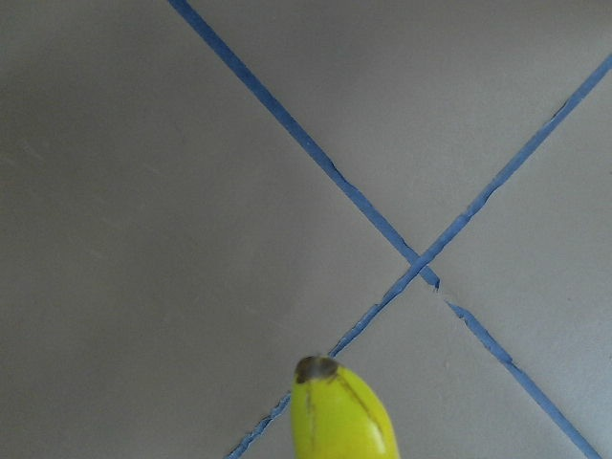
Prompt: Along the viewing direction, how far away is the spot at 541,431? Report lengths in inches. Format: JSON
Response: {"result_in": 15.9}

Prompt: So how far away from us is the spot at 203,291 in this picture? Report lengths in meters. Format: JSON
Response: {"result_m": 0.336}

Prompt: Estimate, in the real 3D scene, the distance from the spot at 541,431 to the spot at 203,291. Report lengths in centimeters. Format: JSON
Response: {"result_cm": 33.0}

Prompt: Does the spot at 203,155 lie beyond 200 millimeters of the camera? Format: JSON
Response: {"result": true}

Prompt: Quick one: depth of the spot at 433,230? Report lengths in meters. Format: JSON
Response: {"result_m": 0.368}

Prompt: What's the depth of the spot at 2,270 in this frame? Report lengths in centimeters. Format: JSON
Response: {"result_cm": 30.9}

